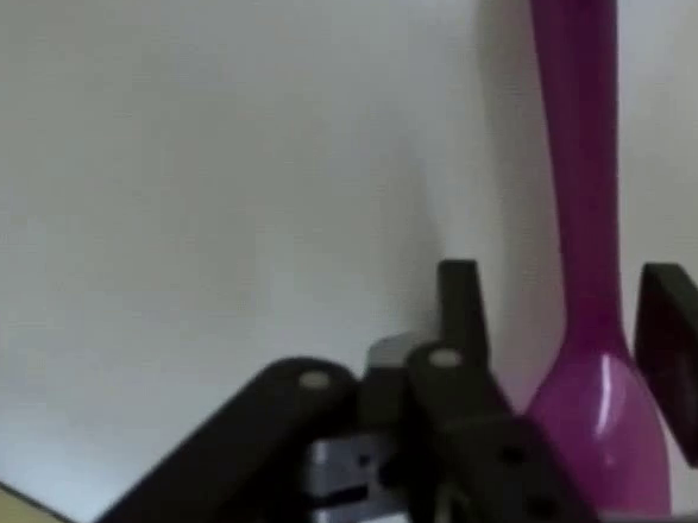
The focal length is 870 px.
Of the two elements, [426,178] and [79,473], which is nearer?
[79,473]

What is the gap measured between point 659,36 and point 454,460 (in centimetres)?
15.8

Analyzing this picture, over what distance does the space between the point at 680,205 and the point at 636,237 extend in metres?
0.016

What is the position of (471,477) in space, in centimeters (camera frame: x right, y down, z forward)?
(1.3, 2.3, 9.3)

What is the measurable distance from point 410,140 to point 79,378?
9.3 centimetres

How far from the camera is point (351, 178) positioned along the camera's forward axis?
194mm

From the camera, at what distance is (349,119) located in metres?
0.199

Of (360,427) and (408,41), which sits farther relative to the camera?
(408,41)

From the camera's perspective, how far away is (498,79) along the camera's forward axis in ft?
0.722

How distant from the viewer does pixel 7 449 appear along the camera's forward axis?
0.484 ft

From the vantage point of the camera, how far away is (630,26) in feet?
0.708

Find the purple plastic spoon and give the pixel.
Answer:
[590,214]

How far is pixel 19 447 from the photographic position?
0.485 ft

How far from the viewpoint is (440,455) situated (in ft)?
0.324

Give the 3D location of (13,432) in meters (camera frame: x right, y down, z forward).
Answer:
(-0.055, 0.028, 0.148)

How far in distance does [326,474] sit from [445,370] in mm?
22

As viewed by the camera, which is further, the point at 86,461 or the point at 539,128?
the point at 539,128

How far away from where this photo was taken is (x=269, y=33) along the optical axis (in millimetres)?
199
